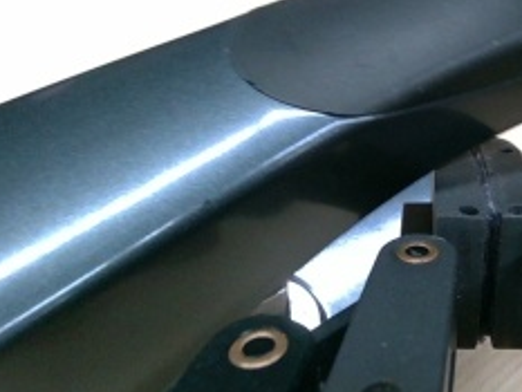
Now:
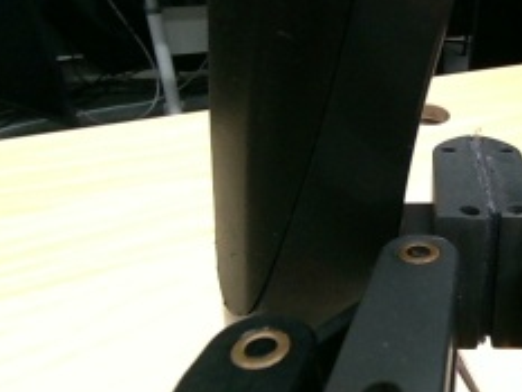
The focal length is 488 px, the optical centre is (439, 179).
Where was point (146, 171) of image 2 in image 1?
out of view
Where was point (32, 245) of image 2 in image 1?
out of view
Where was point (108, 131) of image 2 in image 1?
out of view
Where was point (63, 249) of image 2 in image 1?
out of view
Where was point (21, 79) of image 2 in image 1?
out of view
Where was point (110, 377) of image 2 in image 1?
out of view
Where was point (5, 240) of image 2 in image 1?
out of view
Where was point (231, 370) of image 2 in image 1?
on the gripper
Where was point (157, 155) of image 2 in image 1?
out of view
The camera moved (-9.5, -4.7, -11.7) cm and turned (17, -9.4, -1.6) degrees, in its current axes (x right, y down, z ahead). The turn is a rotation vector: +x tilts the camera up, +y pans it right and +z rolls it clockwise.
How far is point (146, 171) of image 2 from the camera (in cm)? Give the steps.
Same point in image 1: out of view, so can't triangulate
Estimated depth ≈ 37.8 cm
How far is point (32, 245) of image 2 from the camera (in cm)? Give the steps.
Same point in image 1: out of view, so can't triangulate
Estimated depth ≈ 30.4 cm
